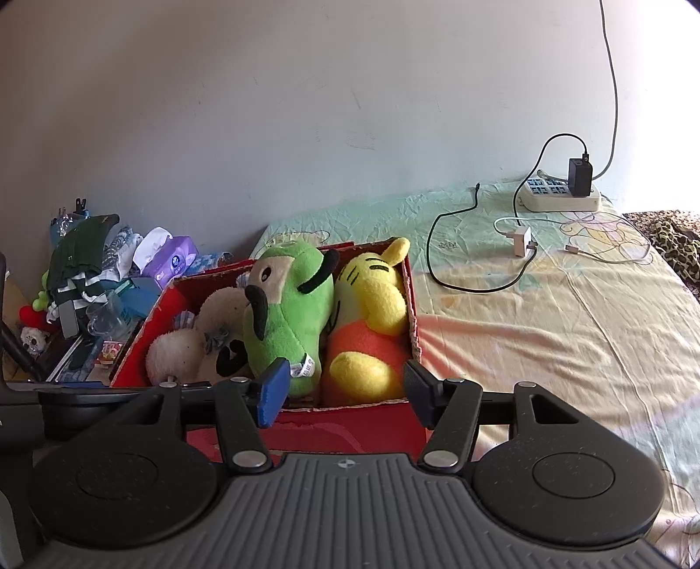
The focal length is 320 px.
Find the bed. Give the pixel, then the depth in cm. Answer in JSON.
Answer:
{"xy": [546, 306], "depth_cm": 36.6}

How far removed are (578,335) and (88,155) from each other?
3.722 ft

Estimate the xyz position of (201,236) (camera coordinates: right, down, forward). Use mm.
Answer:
(-392, -127, 804)

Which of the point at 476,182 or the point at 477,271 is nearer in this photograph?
the point at 477,271

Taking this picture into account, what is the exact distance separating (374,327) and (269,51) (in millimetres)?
591

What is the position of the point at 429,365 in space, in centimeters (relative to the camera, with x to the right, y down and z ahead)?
(9.1, 9.1, 35.1)

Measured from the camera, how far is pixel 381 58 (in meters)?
0.521

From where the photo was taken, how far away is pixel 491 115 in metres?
0.572

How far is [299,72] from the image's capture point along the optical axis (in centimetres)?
54.6

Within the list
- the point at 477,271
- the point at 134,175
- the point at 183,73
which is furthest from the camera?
the point at 134,175

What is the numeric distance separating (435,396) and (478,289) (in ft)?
1.179

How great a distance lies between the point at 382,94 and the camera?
570mm

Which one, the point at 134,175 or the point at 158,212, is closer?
the point at 134,175

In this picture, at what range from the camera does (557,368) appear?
295 mm

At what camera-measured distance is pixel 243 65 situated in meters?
0.534

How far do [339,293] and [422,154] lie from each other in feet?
1.584

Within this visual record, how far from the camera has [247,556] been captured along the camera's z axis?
32 millimetres

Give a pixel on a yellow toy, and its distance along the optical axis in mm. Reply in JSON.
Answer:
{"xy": [372, 306], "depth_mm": 253}

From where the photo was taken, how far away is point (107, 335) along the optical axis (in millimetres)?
534
